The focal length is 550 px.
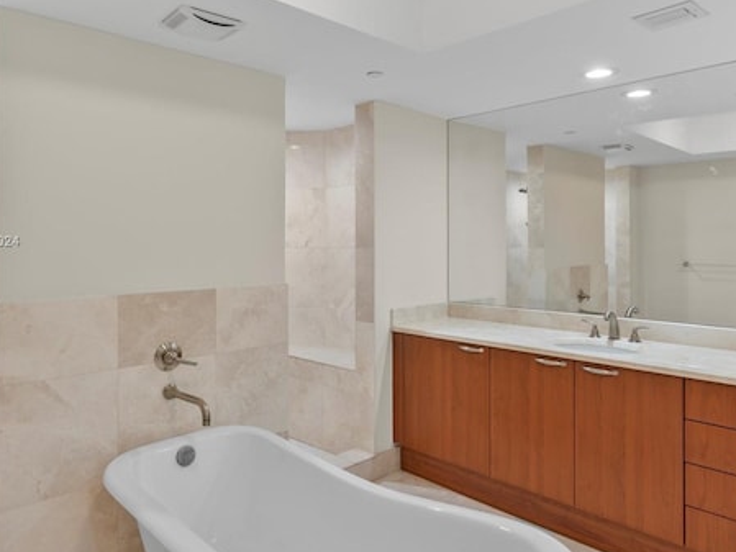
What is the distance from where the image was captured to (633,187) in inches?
123

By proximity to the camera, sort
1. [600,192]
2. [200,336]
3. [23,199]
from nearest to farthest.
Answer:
[23,199] < [200,336] < [600,192]

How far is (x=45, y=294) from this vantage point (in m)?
2.05

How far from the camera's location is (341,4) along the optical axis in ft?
6.91

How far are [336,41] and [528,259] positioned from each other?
6.44 ft

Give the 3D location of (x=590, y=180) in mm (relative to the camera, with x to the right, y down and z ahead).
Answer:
(1307, -566, 3317)

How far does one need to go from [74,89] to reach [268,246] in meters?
1.11

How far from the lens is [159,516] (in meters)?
1.69

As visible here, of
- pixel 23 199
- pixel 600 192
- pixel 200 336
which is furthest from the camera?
pixel 600 192

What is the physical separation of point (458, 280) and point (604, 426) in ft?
4.70

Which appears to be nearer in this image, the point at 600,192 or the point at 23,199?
the point at 23,199

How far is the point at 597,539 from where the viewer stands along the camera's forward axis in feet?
8.86

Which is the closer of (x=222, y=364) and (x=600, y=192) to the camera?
(x=222, y=364)

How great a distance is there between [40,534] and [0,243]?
42.8 inches

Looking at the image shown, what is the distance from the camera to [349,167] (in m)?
4.26

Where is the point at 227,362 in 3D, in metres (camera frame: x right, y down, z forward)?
(-0.67, 0.41, 2.61)

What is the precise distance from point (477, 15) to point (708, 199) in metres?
1.57

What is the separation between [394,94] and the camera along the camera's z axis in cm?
316

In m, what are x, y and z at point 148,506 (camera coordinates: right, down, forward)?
(-0.70, 0.73, 1.75)

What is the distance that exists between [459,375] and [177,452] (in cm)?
158

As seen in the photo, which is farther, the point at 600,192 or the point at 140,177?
the point at 600,192

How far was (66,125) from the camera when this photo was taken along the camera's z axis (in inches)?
81.6

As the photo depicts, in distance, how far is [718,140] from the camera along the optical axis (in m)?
2.82
